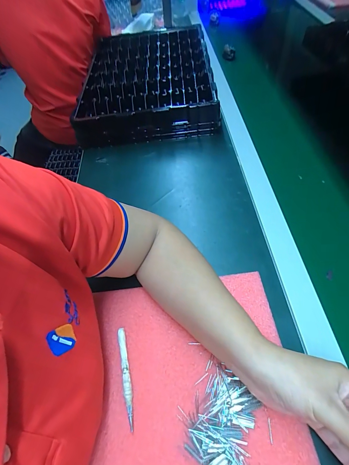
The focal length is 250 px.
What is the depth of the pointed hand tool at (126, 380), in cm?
31.1
